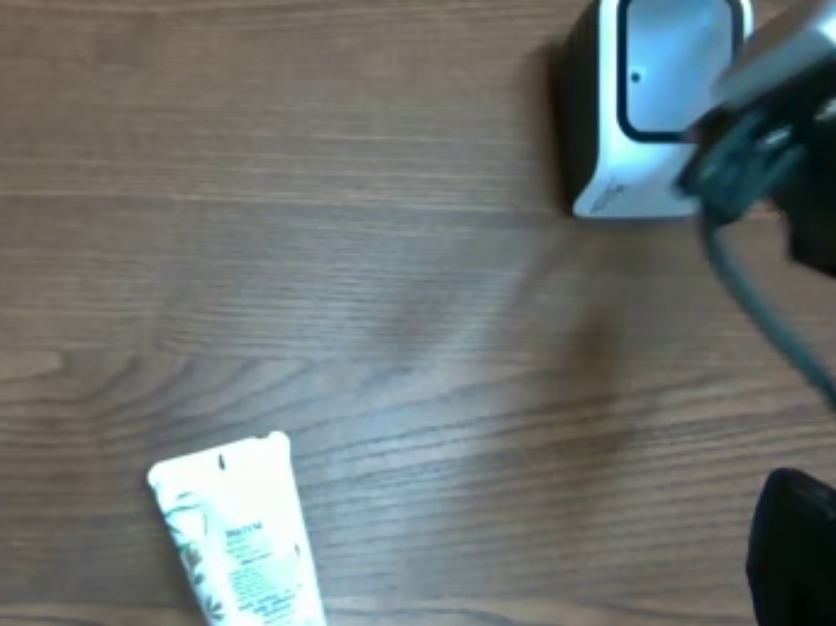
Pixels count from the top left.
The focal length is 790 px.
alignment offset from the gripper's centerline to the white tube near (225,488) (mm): left 48; down 206
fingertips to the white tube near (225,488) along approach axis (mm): 218
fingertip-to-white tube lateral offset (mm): left 48
